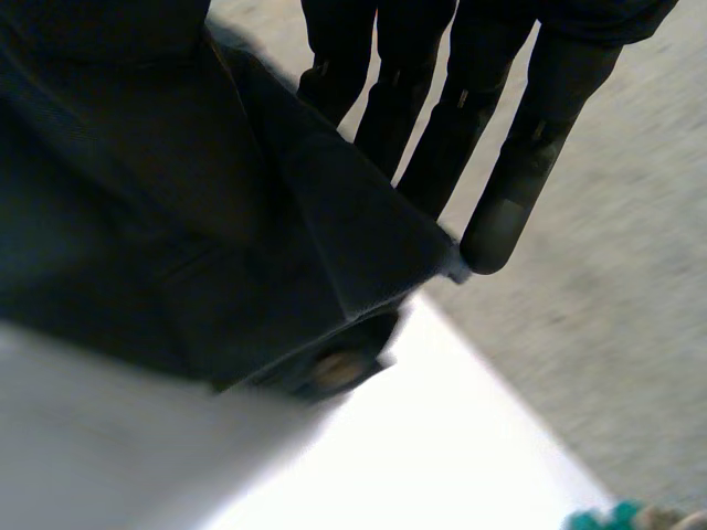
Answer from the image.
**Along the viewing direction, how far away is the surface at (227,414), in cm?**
31.1 cm

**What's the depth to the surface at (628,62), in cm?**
50.1 cm

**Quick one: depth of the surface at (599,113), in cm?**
51.5 cm

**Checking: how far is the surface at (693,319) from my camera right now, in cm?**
50.1 cm

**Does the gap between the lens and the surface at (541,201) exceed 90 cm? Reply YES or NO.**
NO

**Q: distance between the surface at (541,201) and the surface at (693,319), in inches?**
8.6 in

